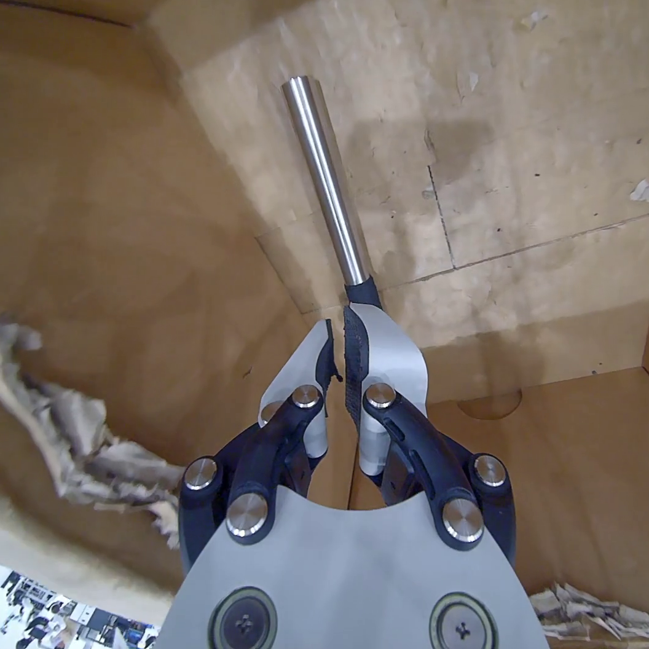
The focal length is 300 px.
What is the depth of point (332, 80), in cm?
13.2
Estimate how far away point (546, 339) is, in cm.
19.8
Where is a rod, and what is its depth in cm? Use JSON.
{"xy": [324, 177], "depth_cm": 14.8}
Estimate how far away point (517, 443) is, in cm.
19.4
